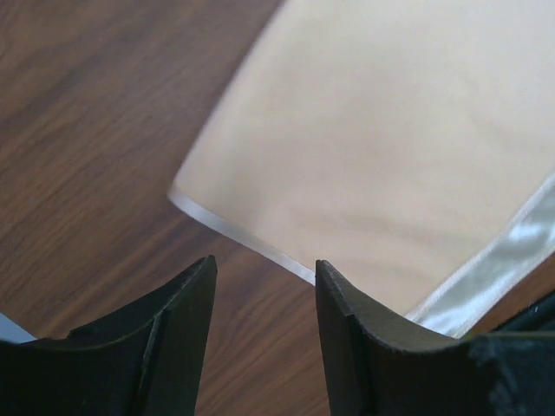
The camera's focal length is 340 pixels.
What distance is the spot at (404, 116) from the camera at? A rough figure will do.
About 216 mm.
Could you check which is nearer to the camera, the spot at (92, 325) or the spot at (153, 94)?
The spot at (92, 325).
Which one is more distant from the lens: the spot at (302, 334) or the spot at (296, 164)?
The spot at (302, 334).
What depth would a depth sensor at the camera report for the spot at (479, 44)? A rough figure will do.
About 206 mm.
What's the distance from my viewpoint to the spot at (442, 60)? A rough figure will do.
About 207 mm.
